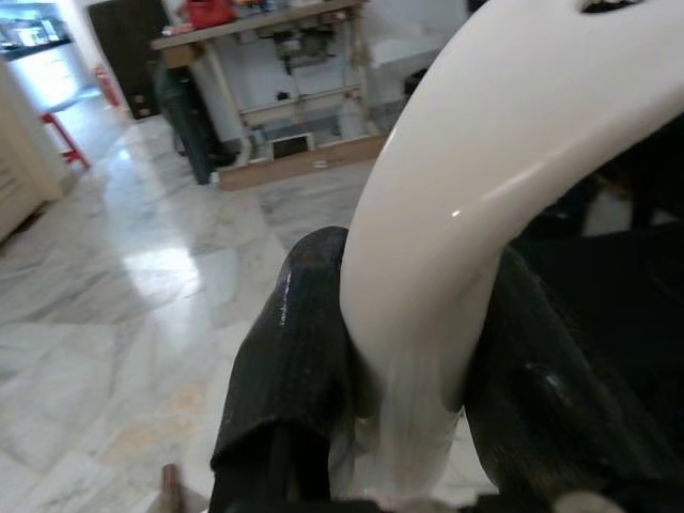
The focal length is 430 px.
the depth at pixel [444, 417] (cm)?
It's roughly 7.7cm from the lens.
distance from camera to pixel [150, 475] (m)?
It's about 0.959m away.
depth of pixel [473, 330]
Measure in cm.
The depth is 6.2cm.
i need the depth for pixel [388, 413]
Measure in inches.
That's 2.8in.
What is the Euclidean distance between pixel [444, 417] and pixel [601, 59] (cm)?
Straight line: 6.3cm.
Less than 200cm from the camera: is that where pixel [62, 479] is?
Yep
